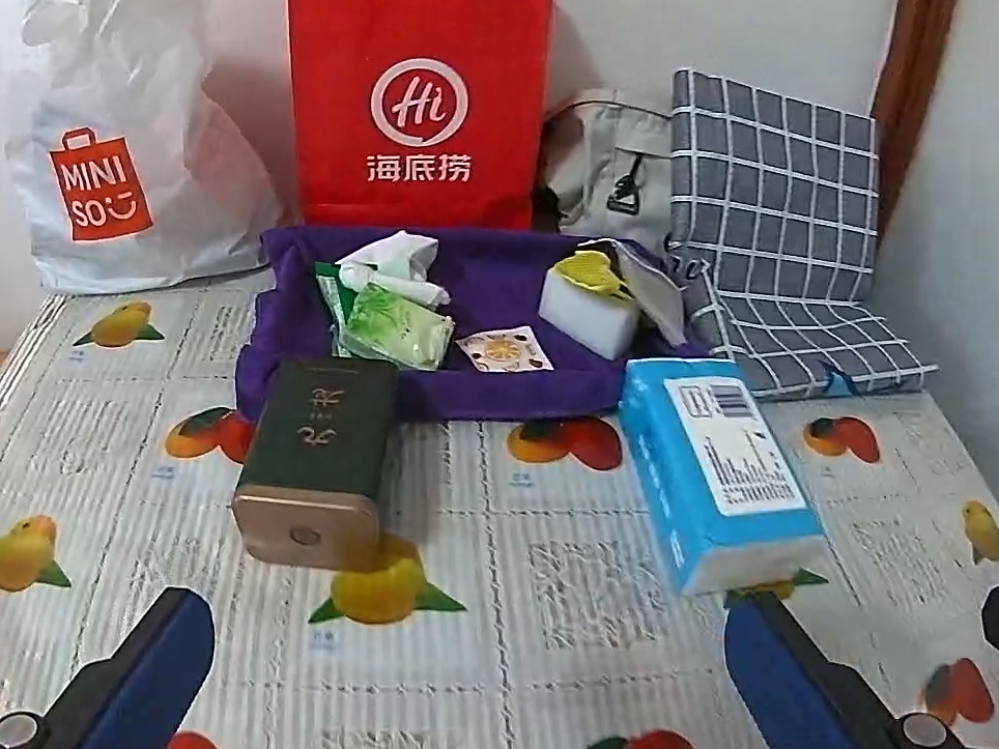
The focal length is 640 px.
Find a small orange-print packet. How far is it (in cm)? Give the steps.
Location: (507, 352)
Edges: (466, 355), (541, 347)
Span in pixels = √((541 - 466)² + (355 - 347)²) = 75 px
Actual span ≈ 6.3 cm
Depth = focal length × actual span / span in pixels = 640 × 6.3 / 75 = 53.8 cm
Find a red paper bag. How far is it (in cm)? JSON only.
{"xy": [419, 101], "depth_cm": 51.6}
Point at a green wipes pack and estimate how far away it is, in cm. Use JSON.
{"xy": [398, 334], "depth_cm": 45.9}
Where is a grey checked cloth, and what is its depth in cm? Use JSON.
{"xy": [781, 235], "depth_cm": 56.3}
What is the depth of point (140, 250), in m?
0.496
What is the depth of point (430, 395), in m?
0.443
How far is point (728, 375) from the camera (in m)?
0.429
